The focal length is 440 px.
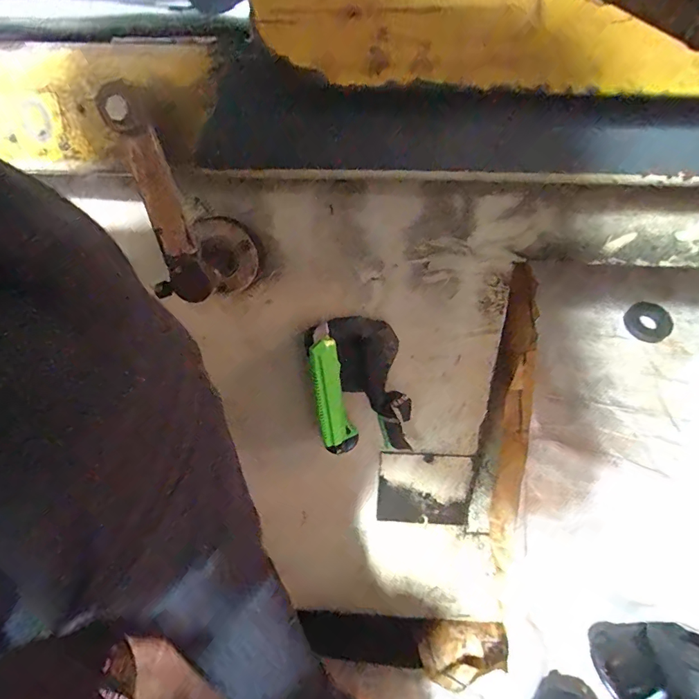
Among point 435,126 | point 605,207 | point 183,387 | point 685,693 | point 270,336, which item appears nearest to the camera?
point 183,387

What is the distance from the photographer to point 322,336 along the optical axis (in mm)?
443

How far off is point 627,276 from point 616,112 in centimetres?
55.9

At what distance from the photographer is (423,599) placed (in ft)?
2.185

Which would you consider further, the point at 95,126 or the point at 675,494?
the point at 675,494

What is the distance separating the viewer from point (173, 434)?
21.2 cm

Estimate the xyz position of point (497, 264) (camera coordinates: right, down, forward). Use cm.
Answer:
(14.6, -8.5, 43.4)

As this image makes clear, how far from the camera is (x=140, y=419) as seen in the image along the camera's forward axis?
0.202 m

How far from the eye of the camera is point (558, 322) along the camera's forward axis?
733 millimetres

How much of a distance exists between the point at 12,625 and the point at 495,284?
421mm

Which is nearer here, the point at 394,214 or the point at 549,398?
the point at 394,214

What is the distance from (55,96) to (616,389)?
0.752 m

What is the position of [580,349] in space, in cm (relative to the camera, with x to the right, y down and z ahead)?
(36.9, -0.1, 70.1)

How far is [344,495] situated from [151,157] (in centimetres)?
43.5

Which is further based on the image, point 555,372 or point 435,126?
point 555,372

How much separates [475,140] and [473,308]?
18.8 centimetres

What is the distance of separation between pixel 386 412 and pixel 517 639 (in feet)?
1.209

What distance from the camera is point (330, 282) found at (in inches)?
18.61

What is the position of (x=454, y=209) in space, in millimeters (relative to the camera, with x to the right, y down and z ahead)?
(99, -133, 416)

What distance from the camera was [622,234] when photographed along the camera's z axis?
0.412 meters

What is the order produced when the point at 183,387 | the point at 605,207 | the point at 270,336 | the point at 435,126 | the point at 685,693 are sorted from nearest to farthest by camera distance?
the point at 183,387 → the point at 435,126 → the point at 605,207 → the point at 270,336 → the point at 685,693

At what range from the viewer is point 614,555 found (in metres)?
0.606

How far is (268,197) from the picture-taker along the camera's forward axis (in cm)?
43.9
